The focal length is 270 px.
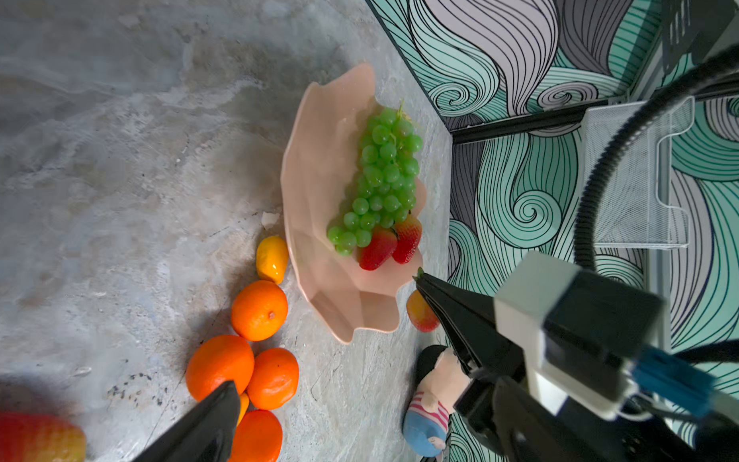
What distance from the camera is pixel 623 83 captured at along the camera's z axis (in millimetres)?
567

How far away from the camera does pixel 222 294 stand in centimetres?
20.4

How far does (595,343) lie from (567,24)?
1.898 feet

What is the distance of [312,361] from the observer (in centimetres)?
28.3

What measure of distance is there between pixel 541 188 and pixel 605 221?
0.156 m

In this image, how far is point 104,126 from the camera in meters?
0.150

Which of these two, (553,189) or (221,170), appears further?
(553,189)

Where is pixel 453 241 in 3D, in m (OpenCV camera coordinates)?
(0.242, 0.032, 0.774)

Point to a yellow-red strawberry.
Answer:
[417,315]

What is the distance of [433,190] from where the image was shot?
2.002ft

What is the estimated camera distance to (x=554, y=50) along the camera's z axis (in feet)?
1.674

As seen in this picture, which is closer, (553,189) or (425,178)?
(425,178)

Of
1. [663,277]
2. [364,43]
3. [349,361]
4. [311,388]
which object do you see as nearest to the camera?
[311,388]

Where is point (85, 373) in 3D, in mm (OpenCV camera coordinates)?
(-153, 72, 141)

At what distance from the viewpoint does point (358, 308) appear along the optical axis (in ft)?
0.941

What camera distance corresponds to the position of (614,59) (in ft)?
1.676

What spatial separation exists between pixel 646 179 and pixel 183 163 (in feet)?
2.505

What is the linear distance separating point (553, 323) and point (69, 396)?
231mm
